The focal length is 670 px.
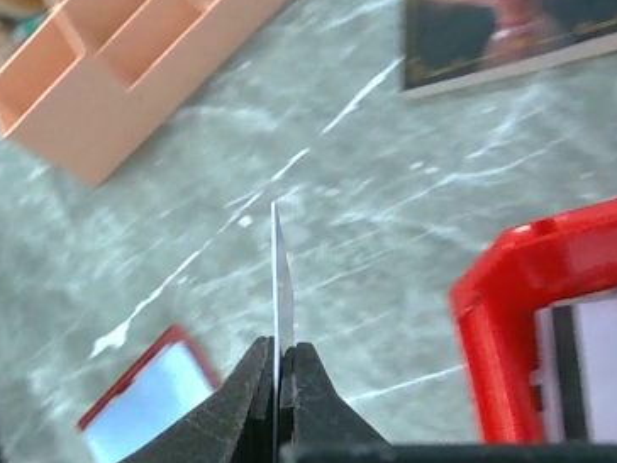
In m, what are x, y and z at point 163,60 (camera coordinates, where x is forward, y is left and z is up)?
(0.490, 0.105, 0.123)

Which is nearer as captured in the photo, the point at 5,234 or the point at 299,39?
the point at 299,39

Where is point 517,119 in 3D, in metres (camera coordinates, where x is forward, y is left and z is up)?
(0.382, -0.119, 0.063)

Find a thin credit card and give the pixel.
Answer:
(277, 268)

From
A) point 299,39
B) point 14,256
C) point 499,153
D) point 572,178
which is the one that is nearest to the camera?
point 572,178

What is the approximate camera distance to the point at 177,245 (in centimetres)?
47.3

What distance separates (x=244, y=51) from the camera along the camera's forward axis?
0.512m

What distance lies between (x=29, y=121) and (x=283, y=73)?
180 mm

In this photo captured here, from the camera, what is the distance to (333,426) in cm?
9.2

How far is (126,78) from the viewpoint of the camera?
0.507 meters

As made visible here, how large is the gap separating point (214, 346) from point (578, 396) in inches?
8.79

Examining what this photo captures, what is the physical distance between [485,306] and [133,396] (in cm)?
24.2

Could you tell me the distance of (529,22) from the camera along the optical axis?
387 millimetres

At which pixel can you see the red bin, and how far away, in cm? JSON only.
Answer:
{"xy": [604, 234], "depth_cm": 27.1}

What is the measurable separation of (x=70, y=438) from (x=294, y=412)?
1.349 feet

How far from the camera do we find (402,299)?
375 millimetres

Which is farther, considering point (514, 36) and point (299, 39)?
point (299, 39)

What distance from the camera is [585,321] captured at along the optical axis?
0.309 meters

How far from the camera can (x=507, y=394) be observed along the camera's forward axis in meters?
0.285
